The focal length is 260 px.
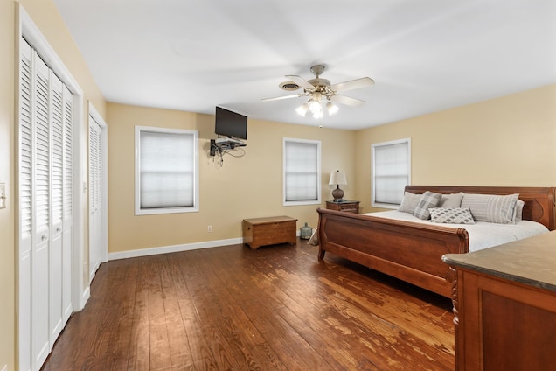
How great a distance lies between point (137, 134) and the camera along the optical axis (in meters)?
4.24

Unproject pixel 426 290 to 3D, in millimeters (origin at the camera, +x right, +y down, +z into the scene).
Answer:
(1655, 1167, 2900)

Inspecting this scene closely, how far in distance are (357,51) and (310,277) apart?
2.64 meters

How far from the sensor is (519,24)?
208cm

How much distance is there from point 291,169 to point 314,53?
3.29 meters

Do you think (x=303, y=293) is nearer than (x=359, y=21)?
No

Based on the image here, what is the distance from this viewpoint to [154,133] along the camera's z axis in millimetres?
4417

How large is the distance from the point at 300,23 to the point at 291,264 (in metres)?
3.06

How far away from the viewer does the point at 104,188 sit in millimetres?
3918

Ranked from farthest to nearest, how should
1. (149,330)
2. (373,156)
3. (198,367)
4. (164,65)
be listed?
(373,156) → (164,65) → (149,330) → (198,367)

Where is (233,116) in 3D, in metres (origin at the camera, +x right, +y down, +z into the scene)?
(-0.75, -1.16, 4.39)

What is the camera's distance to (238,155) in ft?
16.5

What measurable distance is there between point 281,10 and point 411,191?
4.23 m

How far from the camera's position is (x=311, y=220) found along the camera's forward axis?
5.90 metres

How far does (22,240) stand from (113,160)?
3.01 metres

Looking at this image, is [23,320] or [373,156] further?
[373,156]

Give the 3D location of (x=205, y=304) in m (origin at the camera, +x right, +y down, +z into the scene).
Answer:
(-0.73, 1.21, 2.63)

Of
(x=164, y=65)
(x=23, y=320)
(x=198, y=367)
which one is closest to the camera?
(x=23, y=320)

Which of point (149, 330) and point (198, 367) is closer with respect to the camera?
point (198, 367)

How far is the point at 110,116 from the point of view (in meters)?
4.06

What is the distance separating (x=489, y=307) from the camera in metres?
1.08

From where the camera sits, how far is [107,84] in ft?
10.8

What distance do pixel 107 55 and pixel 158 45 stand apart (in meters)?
0.60
